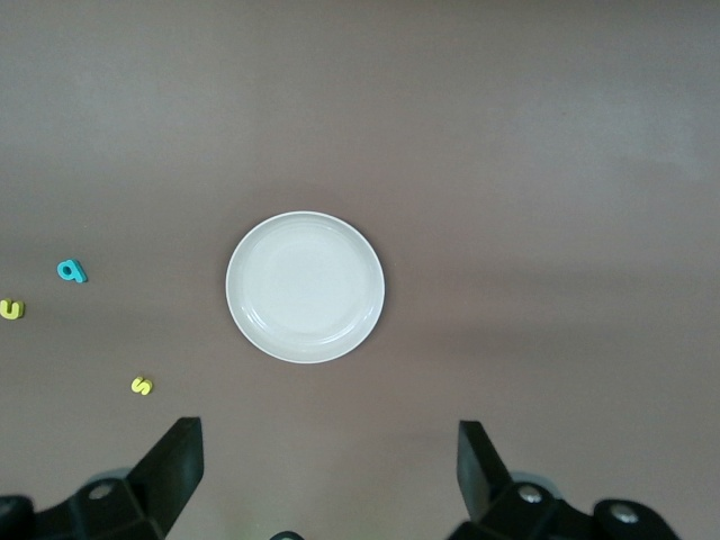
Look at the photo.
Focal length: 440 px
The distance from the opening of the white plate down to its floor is 1.9 centimeters.
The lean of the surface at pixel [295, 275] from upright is 89 deg.
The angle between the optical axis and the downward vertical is 13 deg.
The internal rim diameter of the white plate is 18.8 centimeters.
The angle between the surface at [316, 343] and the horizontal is 22 deg.
